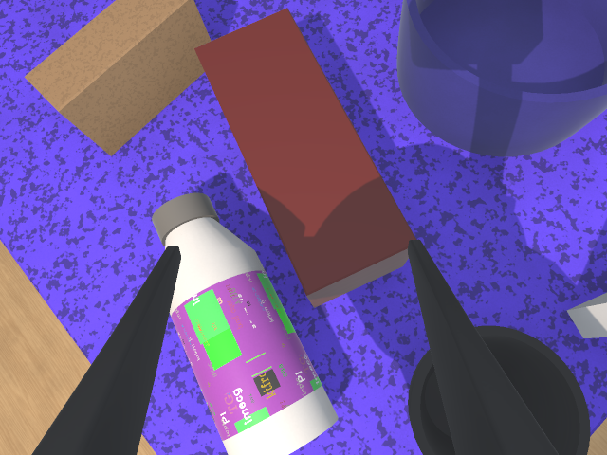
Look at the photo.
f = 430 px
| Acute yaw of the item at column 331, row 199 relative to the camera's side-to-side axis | 66° |
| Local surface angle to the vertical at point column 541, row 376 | 9° |
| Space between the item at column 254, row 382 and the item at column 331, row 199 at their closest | 1.2 cm |
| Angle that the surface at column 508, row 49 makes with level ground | 0° |
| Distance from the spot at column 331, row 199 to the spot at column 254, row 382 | 8.0 cm |
